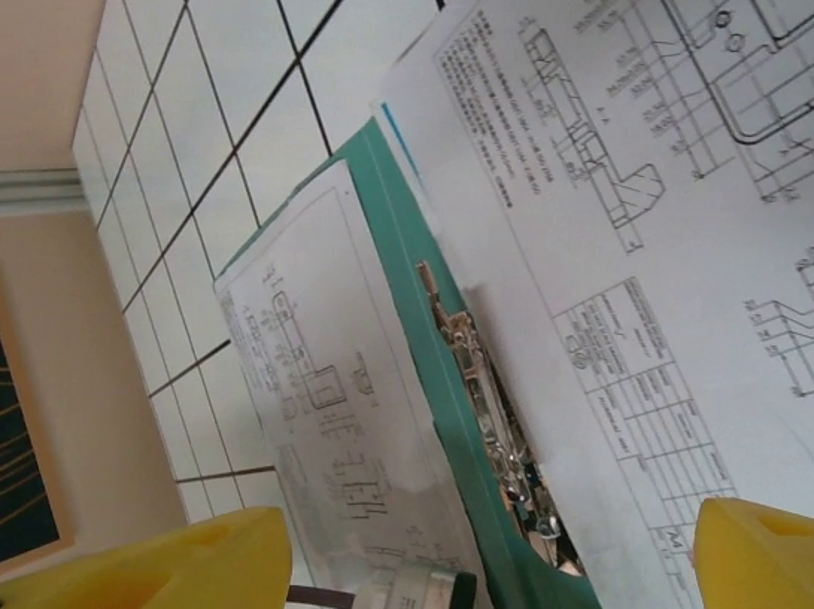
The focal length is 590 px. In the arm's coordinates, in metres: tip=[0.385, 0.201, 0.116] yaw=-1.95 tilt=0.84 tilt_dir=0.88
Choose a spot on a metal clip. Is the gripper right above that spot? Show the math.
Metal clip: pixel (483, 384)
Going straight down, the gripper lands at: (753, 382)
Gap right in the image ≈ -0.093 m
Gap up in the image ≈ -0.020 m
Image right, in the arm's axes = (cos(yaw), sin(yaw)) = (cos(-1.95), sin(-1.95)) = (-0.370, -0.929)
Image up, in the arm's axes = (-sin(yaw), cos(yaw)) = (0.929, -0.370)
Move = gap right × image right + gap up × image up = -0.093 × (-0.370, -0.929) + (-0.020) × (0.929, -0.370) = (0.016, 0.094) m
Goal = tip + move = (0.385, 0.201) + (0.016, 0.094) = (0.401, 0.295) m
Length of the move = √(0.016² + 0.094²) = 0.095 m
Lined up (within 0.02 m)? 0.095 ≥ 0.02, so no
